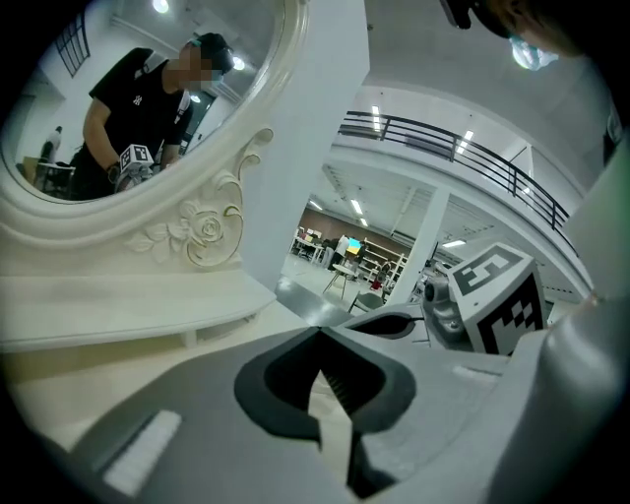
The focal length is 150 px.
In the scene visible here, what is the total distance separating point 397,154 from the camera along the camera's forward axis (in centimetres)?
187.2

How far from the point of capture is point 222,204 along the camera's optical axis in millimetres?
246

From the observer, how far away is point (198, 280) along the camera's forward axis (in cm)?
23.4

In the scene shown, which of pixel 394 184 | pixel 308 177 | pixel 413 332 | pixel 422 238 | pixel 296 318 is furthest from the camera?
pixel 394 184

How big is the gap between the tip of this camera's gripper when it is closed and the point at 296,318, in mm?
340

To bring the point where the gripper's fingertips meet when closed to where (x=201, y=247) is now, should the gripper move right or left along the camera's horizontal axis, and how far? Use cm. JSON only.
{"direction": "left", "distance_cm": 22.3}

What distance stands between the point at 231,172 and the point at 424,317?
35.5 centimetres

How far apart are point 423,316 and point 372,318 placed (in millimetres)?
55

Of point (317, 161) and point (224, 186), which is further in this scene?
point (317, 161)

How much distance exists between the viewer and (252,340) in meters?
0.268

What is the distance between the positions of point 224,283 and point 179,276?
3.48 inches

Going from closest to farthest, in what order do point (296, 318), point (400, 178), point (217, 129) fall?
1. point (217, 129)
2. point (296, 318)
3. point (400, 178)

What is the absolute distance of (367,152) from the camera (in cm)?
212.1

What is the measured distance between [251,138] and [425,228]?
226.5cm

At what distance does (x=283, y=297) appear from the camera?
204.5 centimetres

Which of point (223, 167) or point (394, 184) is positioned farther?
point (394, 184)

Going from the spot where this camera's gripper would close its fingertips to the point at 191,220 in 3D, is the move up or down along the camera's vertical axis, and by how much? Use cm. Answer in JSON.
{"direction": "up", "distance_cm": 10.8}

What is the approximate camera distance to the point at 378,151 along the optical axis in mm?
2002

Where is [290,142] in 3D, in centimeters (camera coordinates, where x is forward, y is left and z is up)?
(37.6, 7.8, 32.6)

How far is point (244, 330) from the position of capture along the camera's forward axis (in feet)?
0.925

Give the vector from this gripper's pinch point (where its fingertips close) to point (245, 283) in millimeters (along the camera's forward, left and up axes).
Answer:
(201, 169, -15)

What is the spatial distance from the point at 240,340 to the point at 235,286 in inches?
4.29

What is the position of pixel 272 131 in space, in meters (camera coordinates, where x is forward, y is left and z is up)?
(0.240, 0.090, 0.241)

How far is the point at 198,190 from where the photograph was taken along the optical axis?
19.3 centimetres

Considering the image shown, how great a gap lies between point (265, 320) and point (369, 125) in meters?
3.405

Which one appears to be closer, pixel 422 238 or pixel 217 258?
pixel 217 258

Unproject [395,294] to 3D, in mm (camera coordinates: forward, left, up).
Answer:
(1947, -1114, -608)
